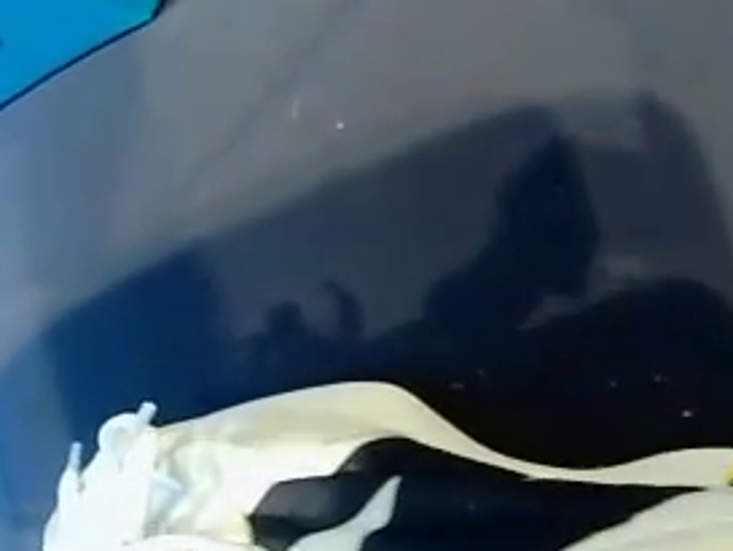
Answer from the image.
Input: How much more distant than the spot at pixel x=632, y=216 is the spot at pixel x=76, y=305?
Output: The spot at pixel x=76, y=305 sits 9.8 cm further back.
Input: How much more distant than the spot at pixel x=559, y=337 is the spot at pixel x=361, y=315?
Output: The spot at pixel x=361, y=315 sits 2.8 cm further back.
Input: How much more distant than the spot at pixel x=720, y=63 is the spot at pixel x=294, y=181?
Output: The spot at pixel x=294, y=181 sits 5.6 cm further back.
Input: Estimate the distance from the camera to the spot at pixel x=621, y=380.
Output: About 14.9 cm from the camera.
Input: Between the spot at pixel x=294, y=181 and the spot at pixel x=632, y=216, what's the distance?
Output: 11.7 cm
Input: Now find how far the spot at pixel x=720, y=63 is from the spot at pixel x=621, y=380.
Output: 11.2 cm or so.
